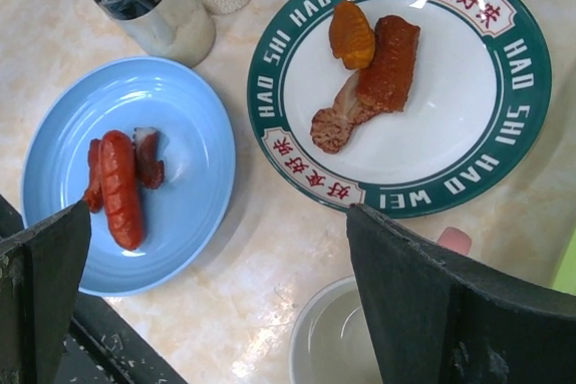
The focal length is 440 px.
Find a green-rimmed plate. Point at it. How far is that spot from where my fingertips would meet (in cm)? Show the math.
Where the fingertips would meet: pixel (217, 214), depth ≈ 14.9 cm
Green-rimmed plate: pixel (427, 155), depth ≈ 29.6 cm
Ahead = object depth - fingertip depth = 29.6 - 14.9 = 14.7 cm
Right of the fingertips ≈ 14.0 cm
Down from the fingertips ≈ -1.9 cm
Total distance = √(ahead² + right² + down²) = √(14.7² + 14.0² + (-1.9)²) = 20.4 cm
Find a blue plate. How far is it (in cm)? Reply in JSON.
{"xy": [141, 91], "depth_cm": 38.5}
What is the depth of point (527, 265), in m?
0.266
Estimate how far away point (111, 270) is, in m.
0.346
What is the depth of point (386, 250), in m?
0.113
